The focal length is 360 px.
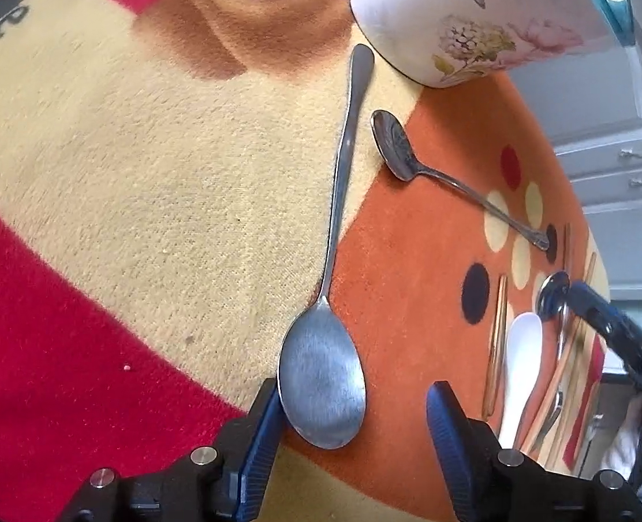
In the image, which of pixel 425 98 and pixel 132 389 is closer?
pixel 132 389

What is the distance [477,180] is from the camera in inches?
7.82

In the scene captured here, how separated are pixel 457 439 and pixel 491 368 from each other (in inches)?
4.99

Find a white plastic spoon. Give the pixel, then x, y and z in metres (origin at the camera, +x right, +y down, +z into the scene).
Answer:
(522,367), at (0.131, 0.067, 0.199)

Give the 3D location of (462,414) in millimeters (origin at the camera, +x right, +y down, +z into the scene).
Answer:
(41, 44, 90)

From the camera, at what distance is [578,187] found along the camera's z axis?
1.829 ft

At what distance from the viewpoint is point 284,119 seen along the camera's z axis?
0.439 ft

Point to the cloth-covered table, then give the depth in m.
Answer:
(100, 188), 0.096 m

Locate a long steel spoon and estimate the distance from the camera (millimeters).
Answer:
[328,344], 127 millimeters

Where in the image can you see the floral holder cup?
[470,3]

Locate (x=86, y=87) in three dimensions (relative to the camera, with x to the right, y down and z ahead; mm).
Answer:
(-83, -63, 94)

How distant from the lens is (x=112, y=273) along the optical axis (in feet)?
0.317

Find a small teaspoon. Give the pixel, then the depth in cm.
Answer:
(400, 150), 15.6 cm

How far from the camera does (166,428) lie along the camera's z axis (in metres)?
0.098

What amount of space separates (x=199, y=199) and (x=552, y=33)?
0.157 meters

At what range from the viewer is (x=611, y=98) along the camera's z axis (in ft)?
1.241

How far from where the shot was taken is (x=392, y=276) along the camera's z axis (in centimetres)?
15.4

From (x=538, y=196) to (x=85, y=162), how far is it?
29.5 centimetres

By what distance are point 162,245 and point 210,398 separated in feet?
0.169

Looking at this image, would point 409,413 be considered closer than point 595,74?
Yes

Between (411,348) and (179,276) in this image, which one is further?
(411,348)

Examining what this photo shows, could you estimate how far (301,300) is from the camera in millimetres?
130
